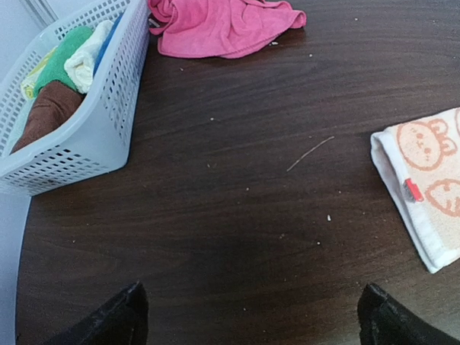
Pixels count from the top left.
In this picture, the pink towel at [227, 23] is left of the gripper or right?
Left.

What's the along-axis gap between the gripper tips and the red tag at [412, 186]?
Approx. 8.6 cm.

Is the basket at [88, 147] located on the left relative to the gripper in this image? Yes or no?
Yes.

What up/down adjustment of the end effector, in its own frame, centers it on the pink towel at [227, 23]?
14.2 cm up.

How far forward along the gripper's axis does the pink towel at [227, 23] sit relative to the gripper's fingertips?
Approx. 30.4 cm.

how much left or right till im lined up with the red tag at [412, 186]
12.1 cm right.

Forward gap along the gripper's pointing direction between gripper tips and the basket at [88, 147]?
Approx. 11.8 cm.

